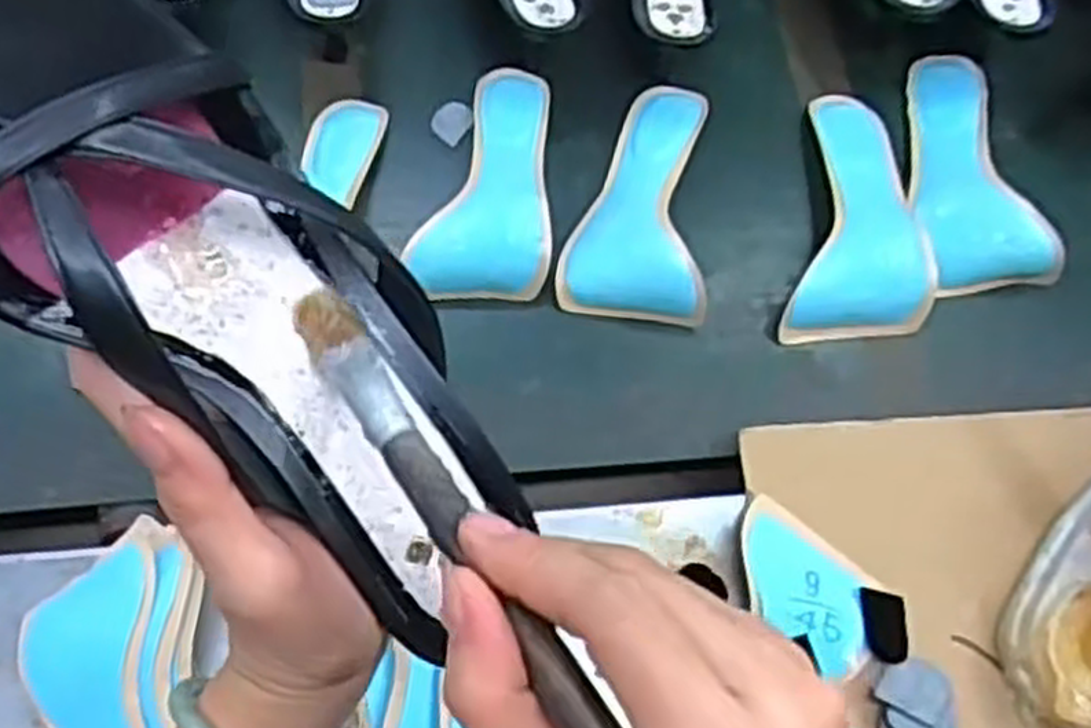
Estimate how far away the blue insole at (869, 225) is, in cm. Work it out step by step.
Endpoints: (849, 96), (815, 342)
Actual span ≈ 16.0 cm
Span in pixels = sqrt((849 - 815)^2 + (342 - 96)^2) = 248 px
Focal length ≈ 1090 px
Depth = focal length * actual span / span in pixels = 1090 * 16.0 / 248 = 70.3 cm
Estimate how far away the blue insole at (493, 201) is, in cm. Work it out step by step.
Endpoints: (495, 69), (490, 300)
Actual span ≈ 14.9 cm
Span in pixels = sqrt((495 - 490)^2 + (300 - 69)^2) = 231 px
Depth = focal length * actual span / span in pixels = 1090 * 14.9 / 231 = 70.3 cm
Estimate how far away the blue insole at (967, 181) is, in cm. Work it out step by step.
Endpoints: (933, 56), (1004, 287)
Actual span ≈ 15.8 cm
Span in pixels = sqrt((1004 - 933)^2 + (287 - 56)^2) = 242 px
Depth = focal length * actual span / span in pixels = 1090 * 15.8 / 242 = 71.2 cm
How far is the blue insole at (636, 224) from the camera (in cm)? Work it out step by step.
Endpoints: (648, 88), (645, 321)
Actual span ≈ 14.9 cm
Span in pixels = sqrt((648 - 645)^2 + (321 - 88)^2) = 233 px
Depth = focal length * actual span / span in pixels = 1090 * 14.9 / 233 = 69.7 cm
